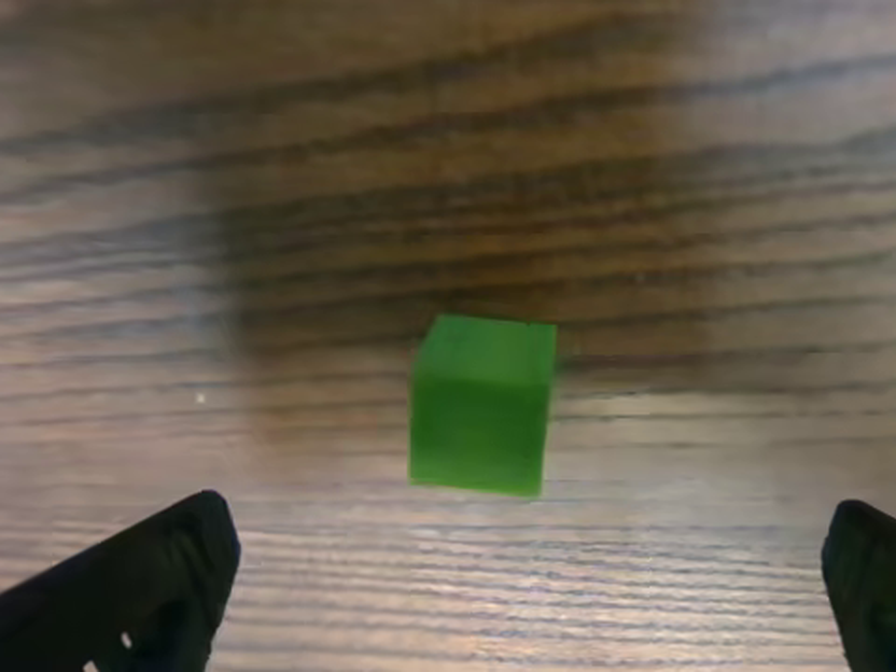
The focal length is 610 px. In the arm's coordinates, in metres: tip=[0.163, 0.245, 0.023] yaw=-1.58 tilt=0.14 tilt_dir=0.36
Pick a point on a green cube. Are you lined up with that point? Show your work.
Green cube: at (482, 404)
Going straight down, the gripper lands at: (534, 474)
Offset right in the image ≈ -0.009 m
Offset up in the image ≈ 0.014 m
Image right, in the arm's axes = (cos(yaw), sin(yaw)) = (cos(-1.58), sin(-1.58)) = (-0.009, -1.000)
Image up, in the arm's axes = (-sin(yaw), cos(yaw)) = (1.000, -0.009)
Move = offset right × image right + offset up × image up = -0.009 × (-0.009, -1.000) + 0.014 × (1.000, -0.009) = (0.014, 0.009) m
New position = tip + move = (0.163, 0.245) + (0.014, 0.009) = (0.177, 0.254) m
Distance to move = √(0.014² + 0.009²) = 0.017 m
Lined up (within 0.02 m)? 0.017 < 0.02, so yes
